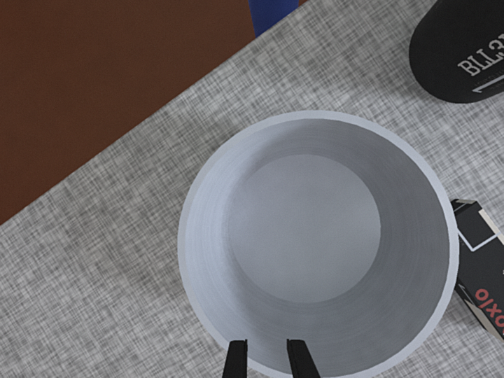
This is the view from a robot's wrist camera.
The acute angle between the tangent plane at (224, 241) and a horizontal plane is 68°.
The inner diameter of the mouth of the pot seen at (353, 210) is 0.14 metres.
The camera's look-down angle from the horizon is 83°.
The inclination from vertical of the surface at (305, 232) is 90°.
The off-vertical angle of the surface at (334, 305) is 24°.
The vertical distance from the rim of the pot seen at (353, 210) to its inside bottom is 0.07 metres.
